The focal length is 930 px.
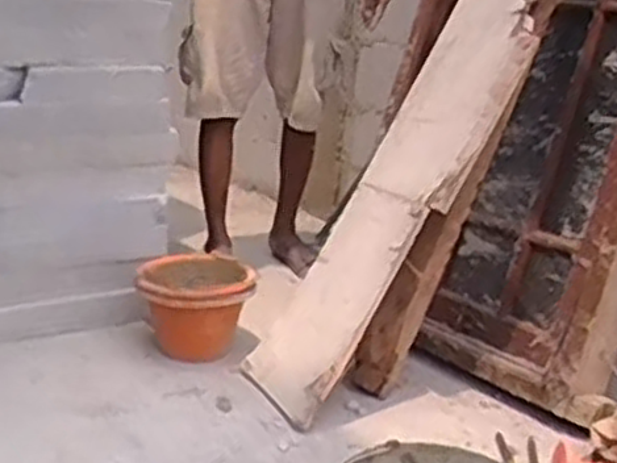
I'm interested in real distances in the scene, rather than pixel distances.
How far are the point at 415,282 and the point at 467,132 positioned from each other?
33.1 cm

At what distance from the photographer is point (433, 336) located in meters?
2.054

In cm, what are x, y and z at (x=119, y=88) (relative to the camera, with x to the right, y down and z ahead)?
(-42.4, -31.9, 204.6)

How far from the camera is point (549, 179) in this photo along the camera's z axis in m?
1.985

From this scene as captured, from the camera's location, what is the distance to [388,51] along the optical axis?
8.968 feet

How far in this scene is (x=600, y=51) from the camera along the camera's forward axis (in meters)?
1.976

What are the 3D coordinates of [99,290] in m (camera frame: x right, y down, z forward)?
(-0.463, 0.130, 2.042)

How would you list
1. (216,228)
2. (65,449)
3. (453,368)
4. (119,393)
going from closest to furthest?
(65,449)
(119,393)
(453,368)
(216,228)

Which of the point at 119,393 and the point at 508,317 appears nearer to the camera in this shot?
the point at 119,393

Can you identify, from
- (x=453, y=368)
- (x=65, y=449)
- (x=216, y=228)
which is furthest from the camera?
(x=216, y=228)

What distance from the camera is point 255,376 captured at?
6.195ft

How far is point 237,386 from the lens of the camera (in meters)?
1.864

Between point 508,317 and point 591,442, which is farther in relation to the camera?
point 508,317

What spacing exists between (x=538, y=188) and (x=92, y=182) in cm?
97.0

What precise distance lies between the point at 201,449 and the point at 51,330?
0.591 m

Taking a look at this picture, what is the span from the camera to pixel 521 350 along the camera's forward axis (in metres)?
1.898

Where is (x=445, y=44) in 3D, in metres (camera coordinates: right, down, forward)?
(0.288, -0.396, 1.963)

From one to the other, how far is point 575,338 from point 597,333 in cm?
4.2

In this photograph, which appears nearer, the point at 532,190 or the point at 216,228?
the point at 532,190

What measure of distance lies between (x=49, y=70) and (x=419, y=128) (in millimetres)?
786

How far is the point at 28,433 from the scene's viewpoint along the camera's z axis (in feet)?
5.248

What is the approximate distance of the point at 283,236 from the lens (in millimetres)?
2676

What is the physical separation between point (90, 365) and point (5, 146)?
487 millimetres
